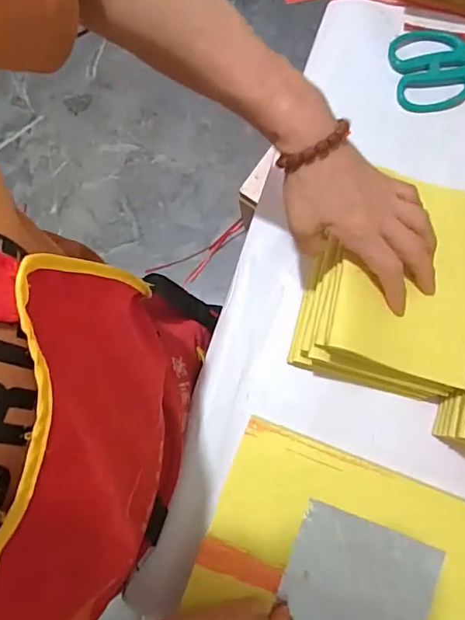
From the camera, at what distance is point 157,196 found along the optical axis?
1425 millimetres

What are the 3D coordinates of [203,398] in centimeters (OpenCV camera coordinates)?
(-2.5, 7.6, 42.6)

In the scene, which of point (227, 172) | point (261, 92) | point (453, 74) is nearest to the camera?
point (261, 92)

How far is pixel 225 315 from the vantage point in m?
0.445

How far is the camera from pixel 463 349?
377 mm

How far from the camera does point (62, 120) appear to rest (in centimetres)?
147.5

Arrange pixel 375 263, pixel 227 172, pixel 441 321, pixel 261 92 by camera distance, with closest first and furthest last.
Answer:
pixel 261 92 < pixel 375 263 < pixel 441 321 < pixel 227 172

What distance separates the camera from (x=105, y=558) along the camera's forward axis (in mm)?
254

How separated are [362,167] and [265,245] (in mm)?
127

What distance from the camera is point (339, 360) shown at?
379 mm

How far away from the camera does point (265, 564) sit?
364 millimetres

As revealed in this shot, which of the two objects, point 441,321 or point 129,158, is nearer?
point 441,321

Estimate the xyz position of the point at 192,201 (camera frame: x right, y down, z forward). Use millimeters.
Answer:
(-116, -315, 1422)

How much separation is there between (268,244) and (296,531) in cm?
24.2

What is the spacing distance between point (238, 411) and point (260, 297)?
10.4 cm

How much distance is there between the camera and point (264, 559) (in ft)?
1.198

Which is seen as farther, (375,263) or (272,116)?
(375,263)

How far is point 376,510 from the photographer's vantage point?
1.201 feet

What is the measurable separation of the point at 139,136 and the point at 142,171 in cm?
11.0

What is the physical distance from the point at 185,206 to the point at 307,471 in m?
1.143

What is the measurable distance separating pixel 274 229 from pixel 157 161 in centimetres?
109.9

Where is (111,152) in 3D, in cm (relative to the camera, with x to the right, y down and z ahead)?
(-35.5, -46.3, 144.8)
